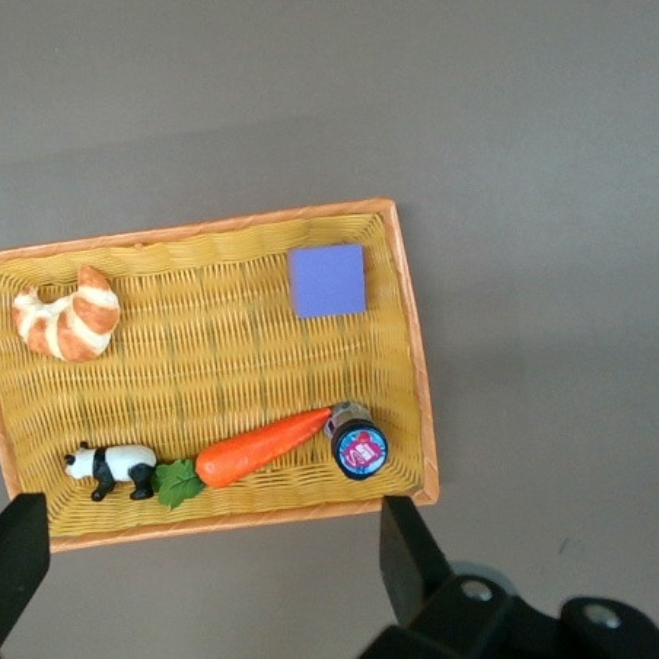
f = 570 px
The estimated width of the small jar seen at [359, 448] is 44 mm.
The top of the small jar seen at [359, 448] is 90 mm above the table.
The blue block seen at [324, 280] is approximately 64 mm in width.
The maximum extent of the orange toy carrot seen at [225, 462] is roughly 142 mm.
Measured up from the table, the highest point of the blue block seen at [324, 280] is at 65 mm.
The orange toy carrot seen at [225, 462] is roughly 33 mm across.
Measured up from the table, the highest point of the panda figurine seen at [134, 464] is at 38 mm.
